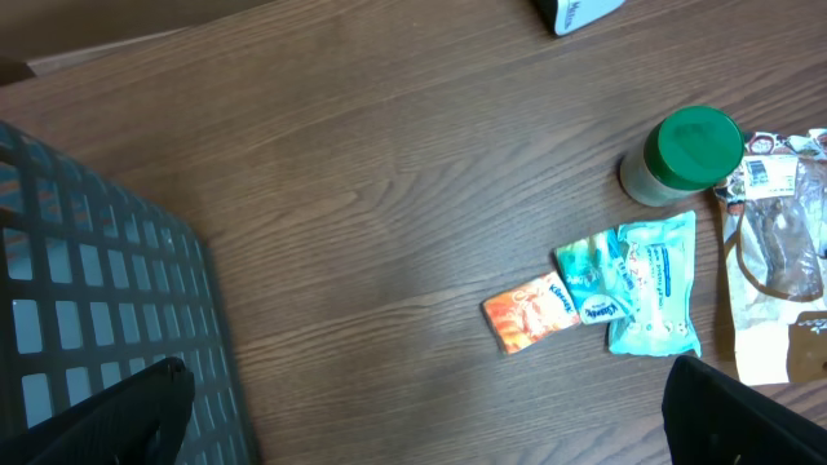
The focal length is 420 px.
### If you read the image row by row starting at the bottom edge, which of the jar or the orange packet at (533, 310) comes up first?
the orange packet

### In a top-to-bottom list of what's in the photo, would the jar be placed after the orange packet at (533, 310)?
no

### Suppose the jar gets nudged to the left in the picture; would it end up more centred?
yes

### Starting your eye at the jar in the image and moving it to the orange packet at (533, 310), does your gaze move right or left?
left

